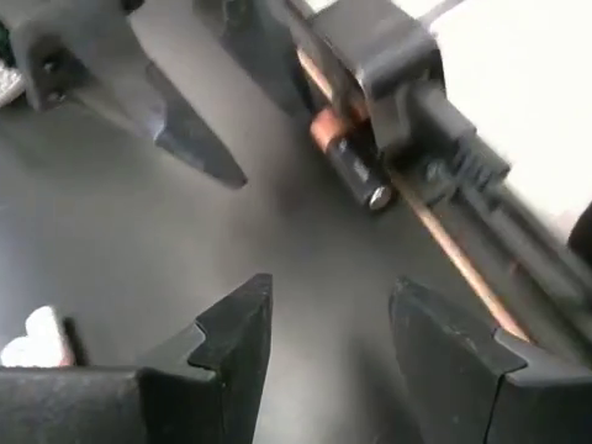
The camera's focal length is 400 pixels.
Seen from the camera, the spot at (17, 30) lies at a depth of 11 cm.
Seen from the camera, the spot at (289, 72) lies at a depth of 16 cm.
Seen from the camera, the spot at (355, 206) lies at a depth of 16 cm.
Seen from the camera, the spot at (296, 254) lies at a depth of 16 cm.
Seen from the camera, the spot at (42, 244) lies at a depth of 22 cm.
